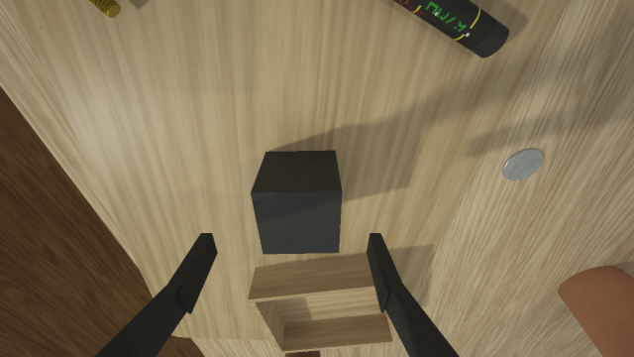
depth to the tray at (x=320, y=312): 27.0 centimetres.
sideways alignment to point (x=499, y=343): 26.0 centimetres to the right.
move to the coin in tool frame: 16.0 centimetres to the right, 1.2 centimetres up, 6.0 centimetres forward.
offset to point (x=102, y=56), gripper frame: 10.3 centimetres to the left, 8.2 centimetres up, 5.9 centimetres forward.
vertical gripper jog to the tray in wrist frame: 17.5 centimetres down.
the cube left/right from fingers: 0.3 centimetres to the right.
